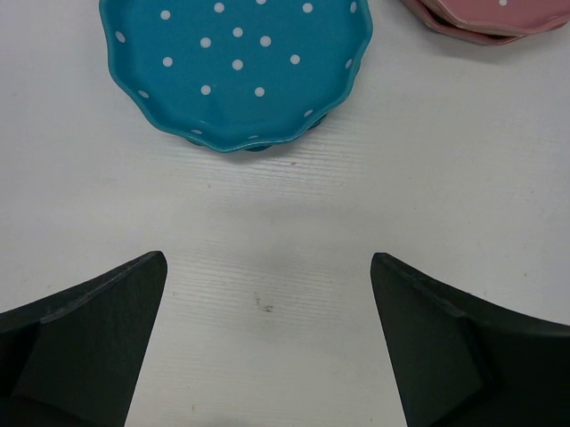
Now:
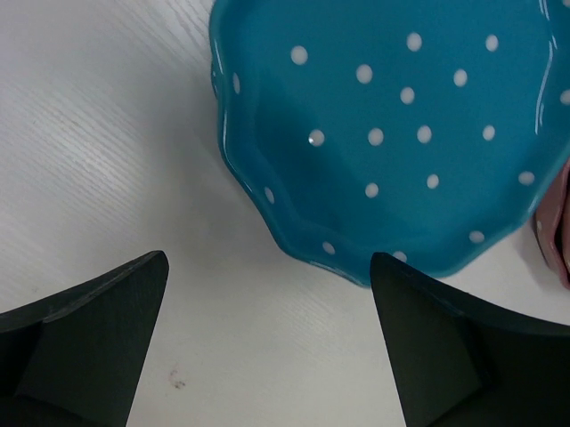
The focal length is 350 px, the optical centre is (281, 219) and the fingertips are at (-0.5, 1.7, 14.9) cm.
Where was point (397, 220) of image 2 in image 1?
[291, 94]
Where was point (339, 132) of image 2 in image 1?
[217, 78]
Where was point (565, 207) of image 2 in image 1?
out of view
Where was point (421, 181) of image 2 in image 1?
[287, 63]
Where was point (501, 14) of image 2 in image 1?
out of view
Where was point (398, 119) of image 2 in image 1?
[243, 46]
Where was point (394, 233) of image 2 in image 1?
[296, 101]
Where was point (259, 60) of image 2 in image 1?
[151, 78]
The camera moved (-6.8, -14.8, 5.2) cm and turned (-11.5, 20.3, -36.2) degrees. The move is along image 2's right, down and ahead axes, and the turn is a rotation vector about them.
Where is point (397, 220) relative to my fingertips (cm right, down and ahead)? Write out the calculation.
Match in image 1: (291, 94)
Lens distortion: small
Corrected for the turn = (291, 94) rotated by (11.5, -20.3, 36.2) degrees = (272, 4)
Parallax in y = 4 - 220 = -216 px
Pixels from centre = 4 - 219 = -215 px
Depth = (focal length * move down - pixels from centre * move ahead) / parallax = (350 * (-14.8) - (-215) * 5.2) / (-216) = (-5180 - (-1118)) / (-216) = -4062 / (-216) = 18.8 cm
Right of the camera = (x - centre x) * depth / focal length = (397 - 281) * 18.8 / 350 = 6.2 cm
Down from the camera = (y - centre y) * depth / focal length = (220 - 219) * 18.8 / 350 = 0.1 cm
From the fingertips = (right, down, depth) - fingertips = (6.2, 0.1, 18.8) - (-0.5, 1.7, 14.9) = (6.7, -1.6, 3.9) cm
Between the fingers? no
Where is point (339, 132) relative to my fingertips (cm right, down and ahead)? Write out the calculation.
Match in image 1: (217, 78)
Lens distortion: small
Corrected for the turn = (217, 78) rotated by (11.5, -20.3, 36.2) degrees = (215, -82)
Parallax in y = -82 - 132 = -214 px
Pixels from centre = -82 - 219 = -301 px
Depth = (focal length * move down - pixels from centre * move ahead) / parallax = (350 * (-14.8) - (-301) * 5.2) / (-214) = (-5180 - (-1565.2)) / (-214) = -3614.8 / (-214) = 16.9 cm
Right of the camera = (x - centre x) * depth / focal length = (339 - 281) * 16.9 / 350 = 2.8 cm
Down from the camera = (y - centre y) * depth / focal length = (132 - 219) * 16.9 / 350 = -4.2 cm
From the fingertips = (right, down, depth) - fingertips = (2.8, -4.2, 16.9) - (-0.5, 1.7, 14.9) = (3.3, -5.9, 2.0) cm
Between the fingers? no
